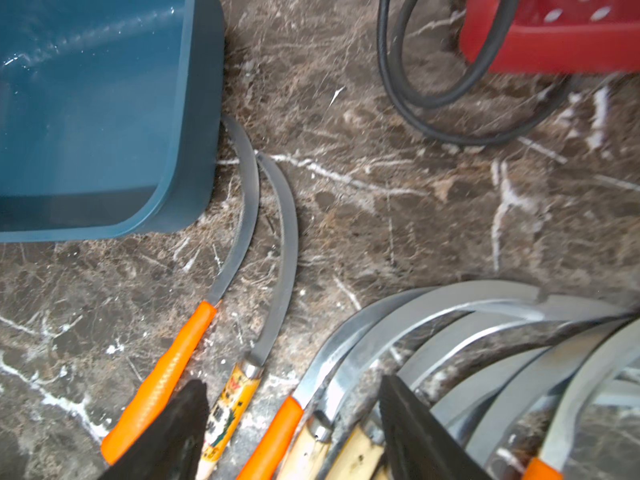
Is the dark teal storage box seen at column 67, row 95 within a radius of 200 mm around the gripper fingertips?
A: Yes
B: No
B: No
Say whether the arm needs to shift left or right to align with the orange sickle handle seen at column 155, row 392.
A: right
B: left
B: left
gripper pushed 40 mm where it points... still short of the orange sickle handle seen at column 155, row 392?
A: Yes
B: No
A: Yes
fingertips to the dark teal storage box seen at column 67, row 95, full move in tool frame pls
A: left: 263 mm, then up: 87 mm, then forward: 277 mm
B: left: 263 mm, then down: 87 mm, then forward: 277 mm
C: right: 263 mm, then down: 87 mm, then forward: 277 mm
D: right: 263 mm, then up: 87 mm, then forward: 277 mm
A: left: 263 mm, then up: 87 mm, then forward: 277 mm
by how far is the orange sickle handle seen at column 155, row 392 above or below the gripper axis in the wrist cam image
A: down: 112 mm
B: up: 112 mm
A: down: 112 mm
